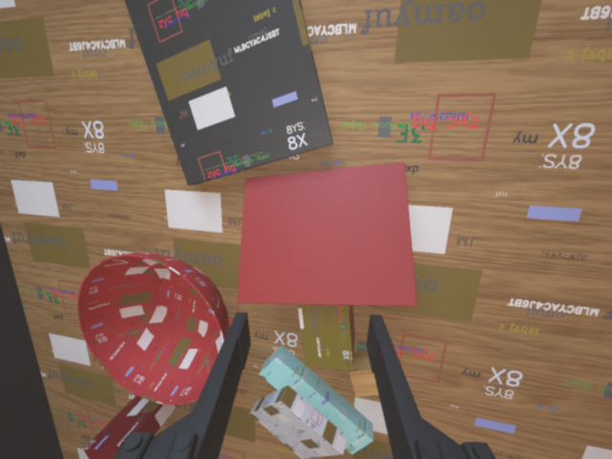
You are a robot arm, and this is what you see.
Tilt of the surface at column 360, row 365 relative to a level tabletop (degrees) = 89
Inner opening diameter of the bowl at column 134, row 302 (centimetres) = 14.7
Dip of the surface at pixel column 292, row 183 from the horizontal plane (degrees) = 28
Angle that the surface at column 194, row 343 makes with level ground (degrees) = 49
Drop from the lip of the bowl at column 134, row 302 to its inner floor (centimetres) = 6.0
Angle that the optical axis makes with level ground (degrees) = 71
